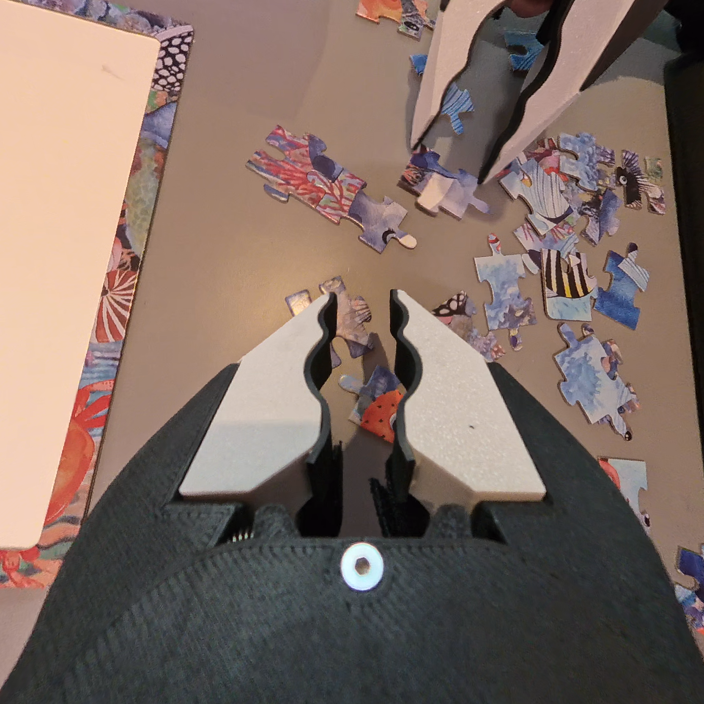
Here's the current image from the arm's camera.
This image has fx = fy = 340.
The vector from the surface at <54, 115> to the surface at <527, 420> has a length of 26.4 centimetres.
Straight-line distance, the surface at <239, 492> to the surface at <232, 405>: 2.3 centimetres.
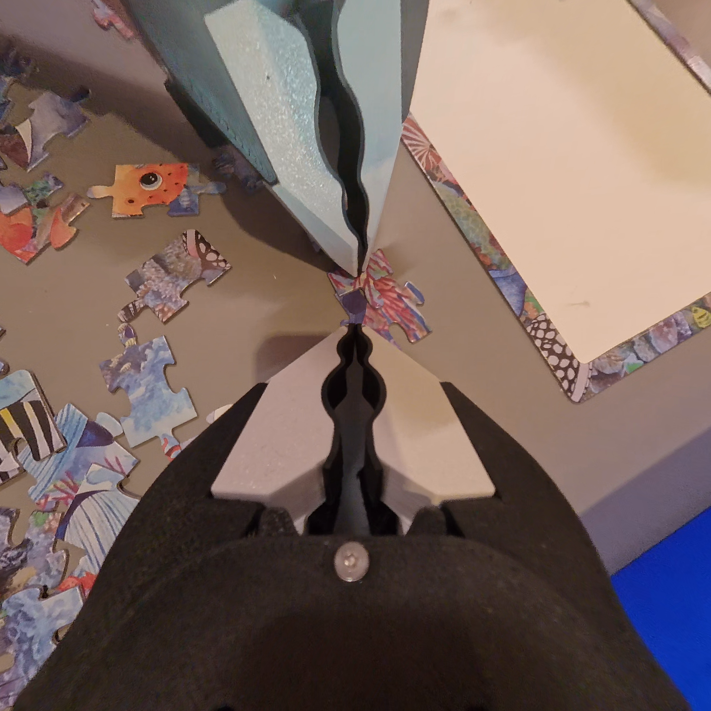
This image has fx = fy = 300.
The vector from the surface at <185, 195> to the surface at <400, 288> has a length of 13.5 centimetres.
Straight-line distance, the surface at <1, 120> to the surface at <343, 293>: 22.7 centimetres.
